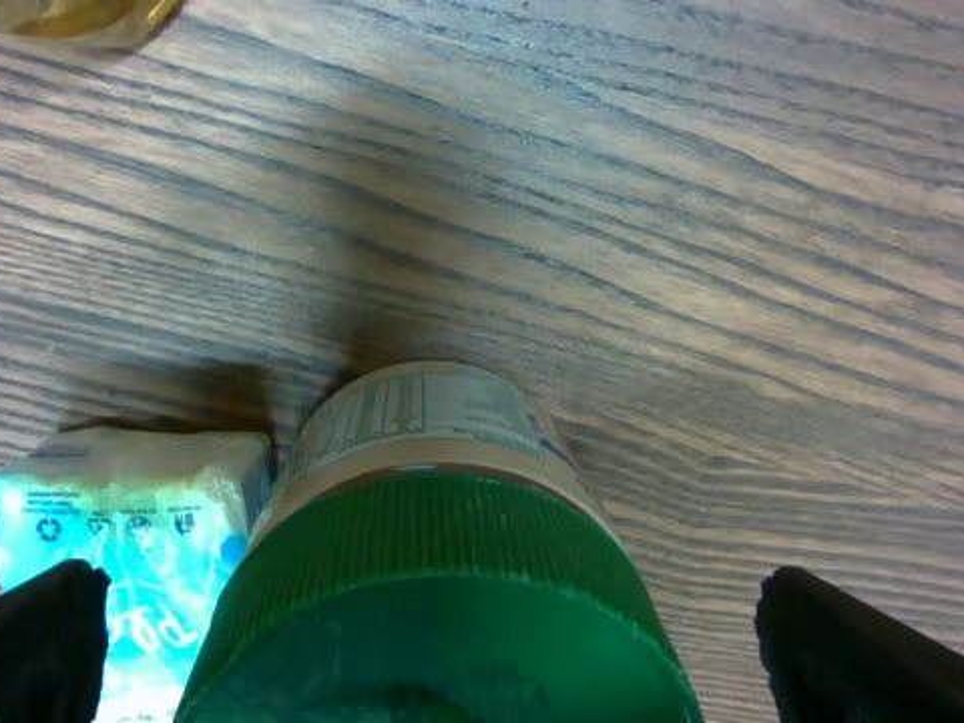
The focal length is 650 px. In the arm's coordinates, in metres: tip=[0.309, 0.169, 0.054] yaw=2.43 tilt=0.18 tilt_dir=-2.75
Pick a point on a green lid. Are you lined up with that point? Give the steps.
Green lid: pixel (438, 601)
Going straight down, the gripper lands at: (447, 597)
Gap right in the picture ≈ -0.002 m
Gap up in the picture ≈ 0.010 m
Picture right, in the arm's axes = (cos(yaw), sin(yaw)) = (cos(2.43), sin(2.43)) = (-0.757, 0.653)
Picture up, in the arm's axes = (-sin(yaw), cos(yaw)) = (-0.653, -0.757)
Move = gap right * picture right + gap up * picture up = -0.002 * (-0.757, 0.653) + 0.010 * (-0.653, -0.757) = (-0.005, -0.009) m
Goal = tip + move = (0.309, 0.169) + (-0.005, -0.009) = (0.304, 0.160) m
Distance to move = sqrt((-0.005)^2 + (-0.009)^2) = 0.010 m
Lined up (within 0.02 m)? 0.010 < 0.02, so yes
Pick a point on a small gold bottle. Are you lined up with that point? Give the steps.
Small gold bottle: pixel (113, 31)
Going straight down, the gripper lands at: (447, 597)
Gap right in the picture ≈ -0.058 m
Gap up in the picture ≈ 0.084 m
Picture right, in the arm's axes = (cos(yaw), sin(yaw)) = (cos(2.43), sin(2.43)) = (-0.757, 0.653)
Picture up, in the arm's axes = (-sin(yaw), cos(yaw)) = (-0.653, -0.757)
Move = gap right * picture right + gap up * picture up = -0.058 * (-0.757, 0.653) + 0.084 * (-0.653, -0.757) = (-0.011, -0.101) m
Goal = tip + move = (0.309, 0.169) + (-0.011, -0.101) = (0.298, 0.068) m
Distance to move = sqrt((-0.011)^2 + (-0.101)^2) = 0.102 m
Lined up (within 0.02 m)? 0.102 >= 0.02, so no
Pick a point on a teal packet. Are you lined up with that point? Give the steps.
Teal packet: pixel (139, 503)
Going straight down, the gripper lands at: (447, 597)
Gap right in the picture ≈ -0.057 m
Gap up in the picture ≈ -0.001 m
Picture right, in the arm's axes = (cos(yaw), sin(yaw)) = (cos(2.43), sin(2.43)) = (-0.757, 0.653)
Picture up, in the arm's axes = (-sin(yaw), cos(yaw)) = (-0.653, -0.757)
Move = gap right * picture right + gap up * picture up = -0.057 * (-0.757, 0.653) + (-0.001) * (-0.653, -0.757) = (0.044, -0.036) m
Goal = tip + move = (0.309, 0.169) + (0.044, -0.036) = (0.353, 0.133) m
Distance to move = sqrt(0.044^2 + (-0.036)^2) = 0.057 m
Lined up (within 0.02 m)? 0.057 >= 0.02, so no
